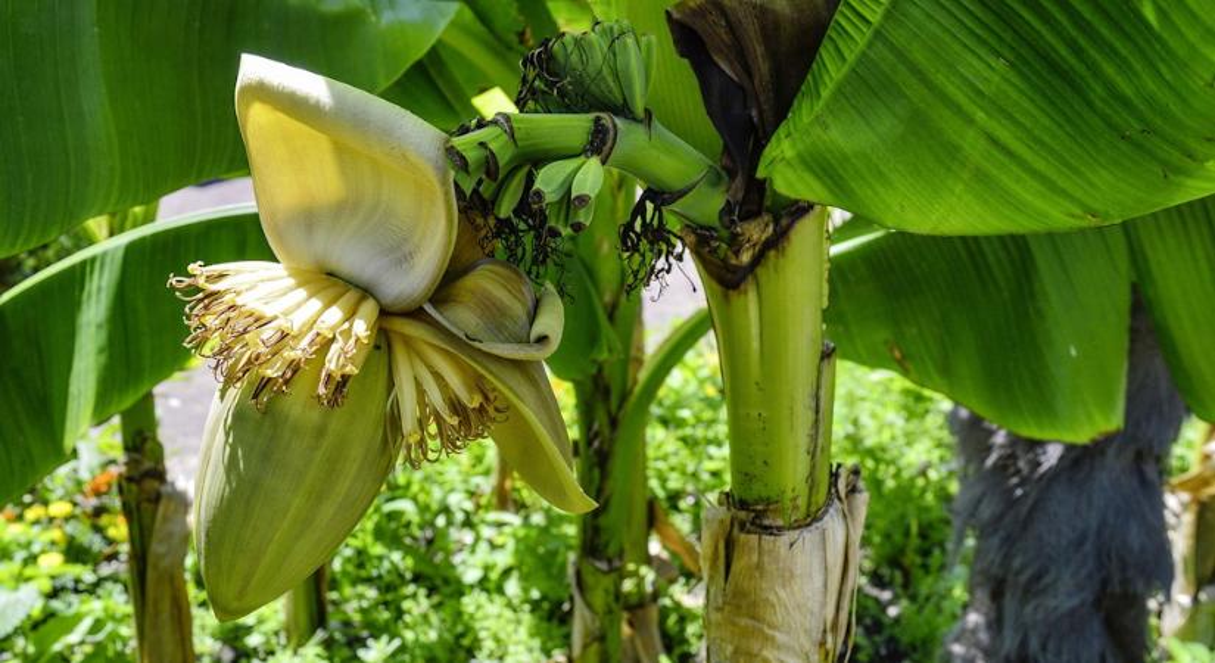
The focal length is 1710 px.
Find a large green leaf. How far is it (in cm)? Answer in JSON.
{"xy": [994, 323], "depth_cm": 152.1}
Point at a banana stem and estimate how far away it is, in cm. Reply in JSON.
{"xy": [778, 374], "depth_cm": 111.3}
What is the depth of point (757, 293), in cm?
109.2
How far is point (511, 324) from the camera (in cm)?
90.4
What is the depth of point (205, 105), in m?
1.340
